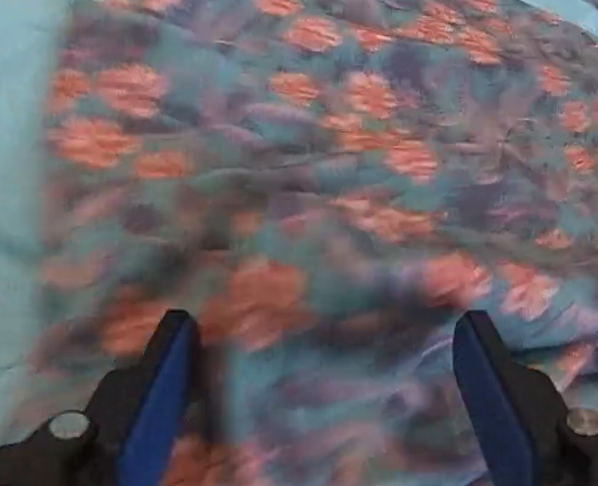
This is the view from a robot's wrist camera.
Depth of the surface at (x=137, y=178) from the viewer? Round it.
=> 14 cm
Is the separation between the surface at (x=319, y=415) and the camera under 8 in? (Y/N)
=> Y
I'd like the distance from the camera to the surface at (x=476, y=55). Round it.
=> 22 cm
